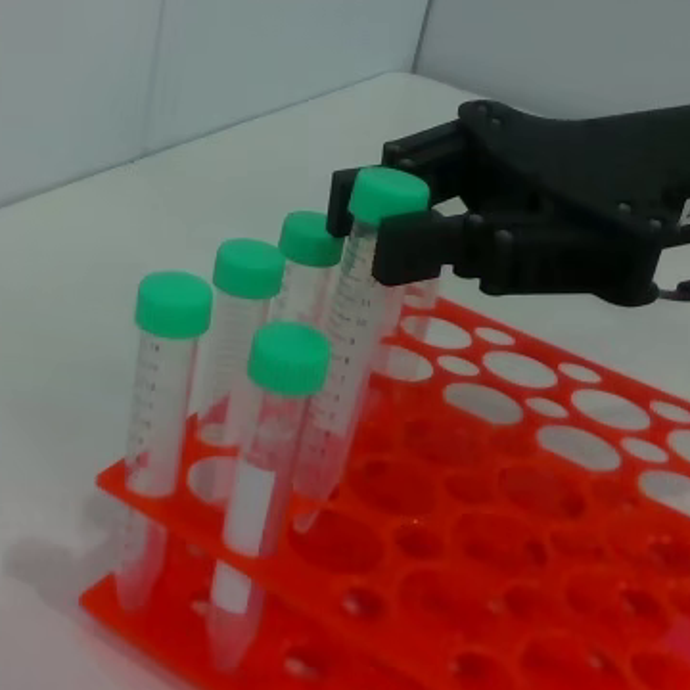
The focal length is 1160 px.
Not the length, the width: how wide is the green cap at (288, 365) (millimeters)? ~19 mm.
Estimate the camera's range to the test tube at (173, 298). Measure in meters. ~0.307 m.
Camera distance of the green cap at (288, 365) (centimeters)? ~29.2 cm.
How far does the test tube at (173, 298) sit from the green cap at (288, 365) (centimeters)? ~3.7 cm.
